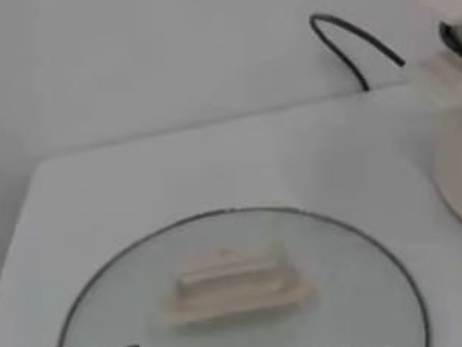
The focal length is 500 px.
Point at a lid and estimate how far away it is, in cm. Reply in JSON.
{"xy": [250, 291], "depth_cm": 36.1}
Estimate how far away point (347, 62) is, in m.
0.65
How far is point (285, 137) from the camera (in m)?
0.61
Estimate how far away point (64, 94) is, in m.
0.62
